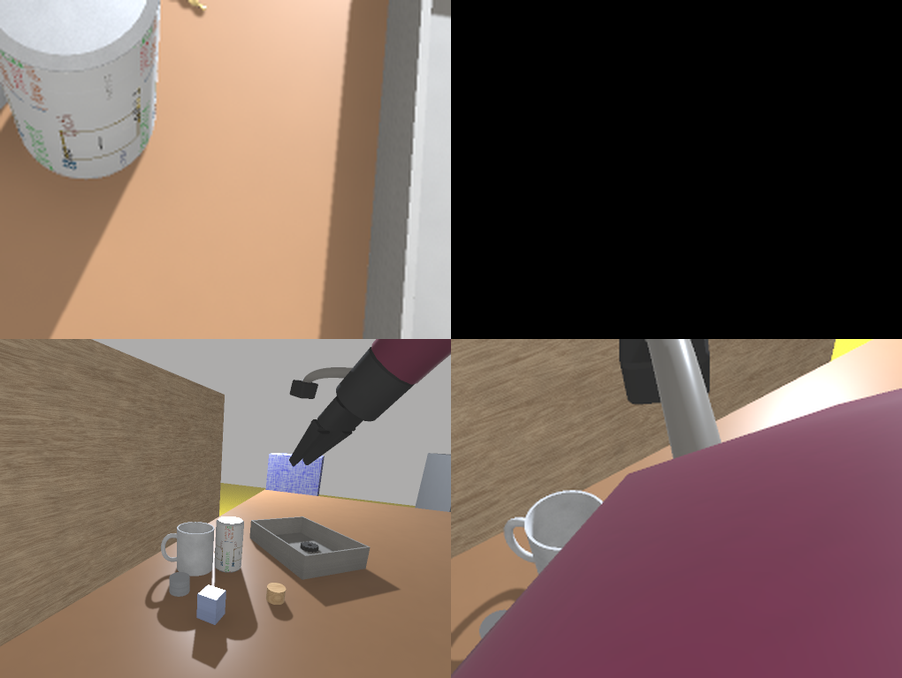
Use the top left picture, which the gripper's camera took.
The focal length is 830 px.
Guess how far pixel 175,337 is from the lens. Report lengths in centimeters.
Along the camera's viewing axis, pixel 175,337 is 37.3 cm out.
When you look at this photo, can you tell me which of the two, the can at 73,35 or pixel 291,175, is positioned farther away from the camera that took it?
Of the can at 73,35 and pixel 291,175, the one sitting further away is pixel 291,175.
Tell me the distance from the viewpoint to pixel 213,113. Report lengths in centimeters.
From the viewpoint of this photo, pixel 213,113 is 41.2 cm away.
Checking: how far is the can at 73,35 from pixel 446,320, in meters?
The segment joining the can at 73,35 and pixel 446,320 has a length of 0.217 m.
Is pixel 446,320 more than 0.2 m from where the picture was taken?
Yes
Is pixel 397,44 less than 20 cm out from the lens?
No
